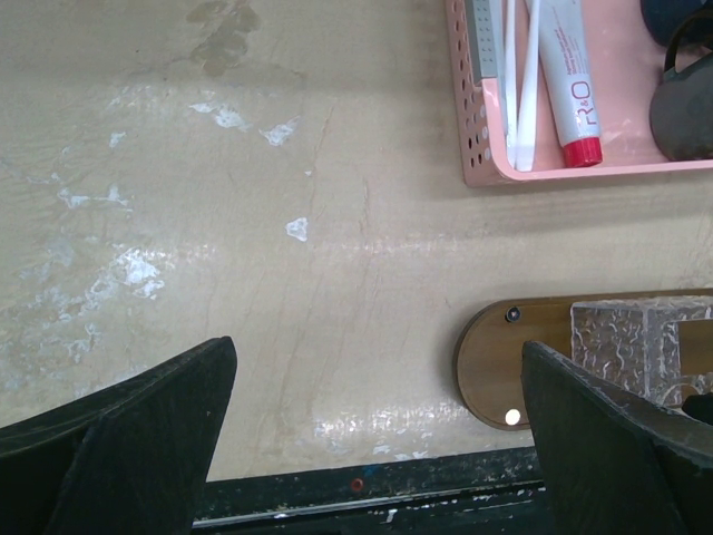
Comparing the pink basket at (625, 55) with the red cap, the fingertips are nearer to the red cap.
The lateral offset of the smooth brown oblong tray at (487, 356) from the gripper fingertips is 0.072 metres to the right.
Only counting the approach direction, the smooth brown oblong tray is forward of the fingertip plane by 0.113 metres.
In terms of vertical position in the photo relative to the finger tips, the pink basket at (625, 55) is further up.
